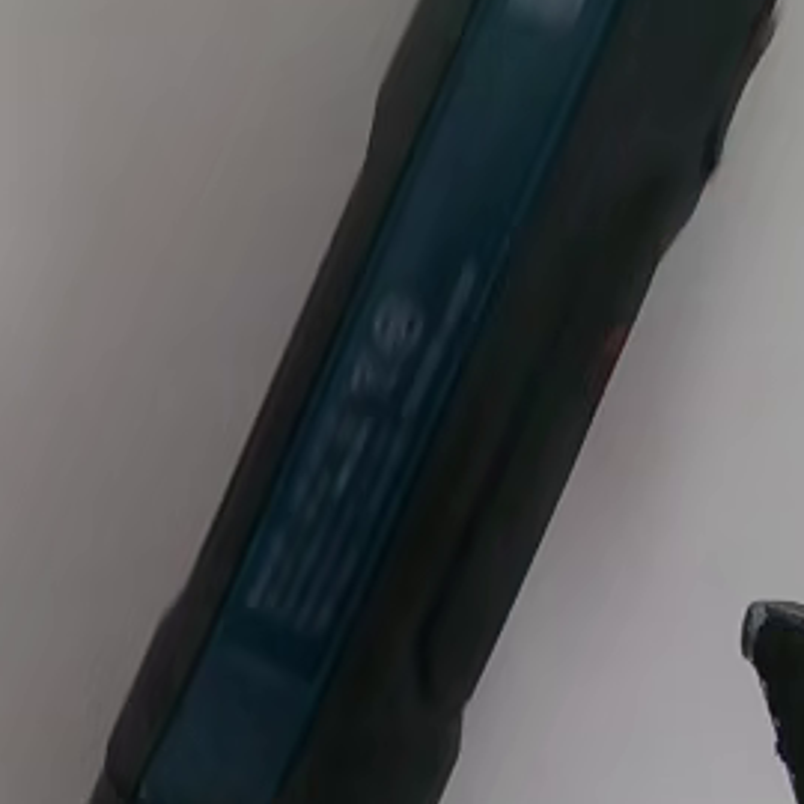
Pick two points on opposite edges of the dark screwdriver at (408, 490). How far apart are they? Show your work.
Physical size: about 3.4 cm
Edges: (255, 424), (536, 546)
Size in pixels = sqrt((536 - 255)^2 + (546 - 424)^2) = 306 px
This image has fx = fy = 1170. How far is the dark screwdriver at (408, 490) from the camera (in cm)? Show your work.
Depth = focal length * physical size / size in pixels = 1170 * 3.4 / 306 = 13.0 cm
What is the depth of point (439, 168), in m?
0.122
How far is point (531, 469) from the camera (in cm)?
12.6
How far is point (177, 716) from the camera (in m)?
0.129
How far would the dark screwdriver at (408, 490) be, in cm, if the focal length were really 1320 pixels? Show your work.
Depth = focal length * physical size / size in pixels = 1320 * 3.4 / 306 = 14.7 cm
